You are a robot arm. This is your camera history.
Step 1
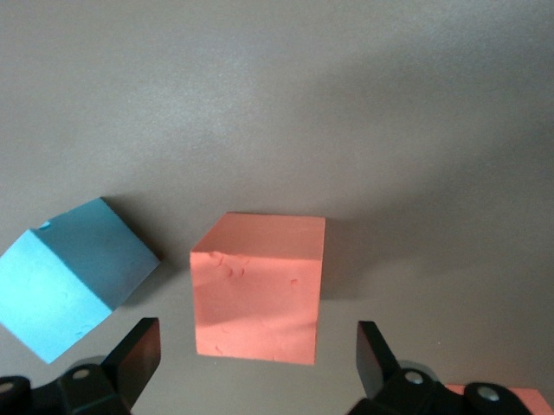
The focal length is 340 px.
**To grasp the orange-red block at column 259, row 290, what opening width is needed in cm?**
6.0cm

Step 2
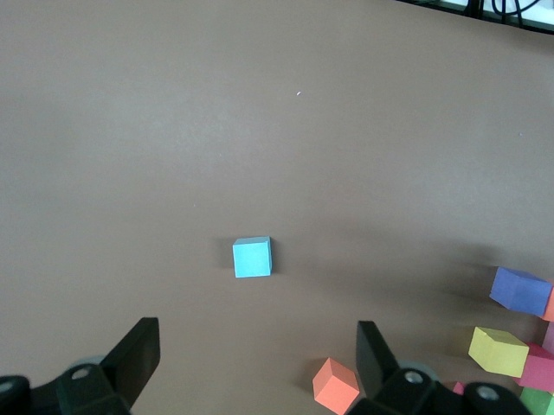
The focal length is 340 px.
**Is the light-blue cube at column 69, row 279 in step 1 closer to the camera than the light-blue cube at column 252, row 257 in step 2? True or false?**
true

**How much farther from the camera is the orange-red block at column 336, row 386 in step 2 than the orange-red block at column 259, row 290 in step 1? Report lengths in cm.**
44.3cm

